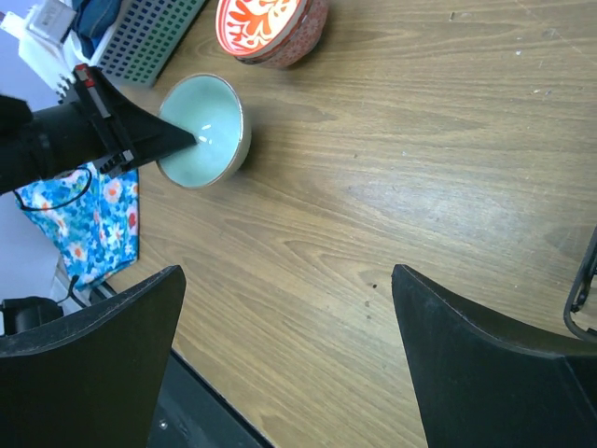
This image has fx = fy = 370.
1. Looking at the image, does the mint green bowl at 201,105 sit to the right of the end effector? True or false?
False
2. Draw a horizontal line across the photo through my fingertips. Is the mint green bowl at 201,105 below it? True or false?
False
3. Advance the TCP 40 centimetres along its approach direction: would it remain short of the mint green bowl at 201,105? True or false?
False
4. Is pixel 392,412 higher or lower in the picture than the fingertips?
Lower
